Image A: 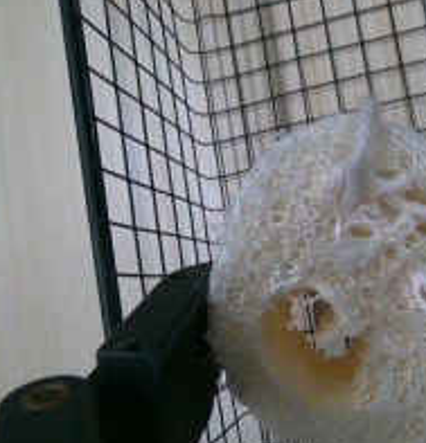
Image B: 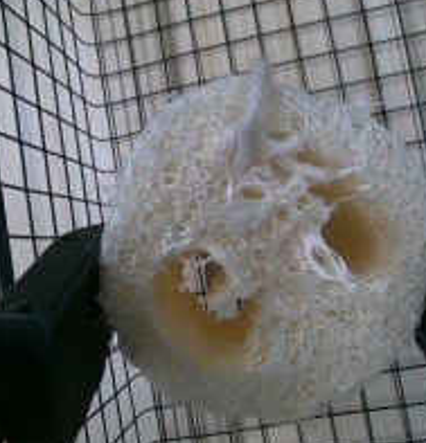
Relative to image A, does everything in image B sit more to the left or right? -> left
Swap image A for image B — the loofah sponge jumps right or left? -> left
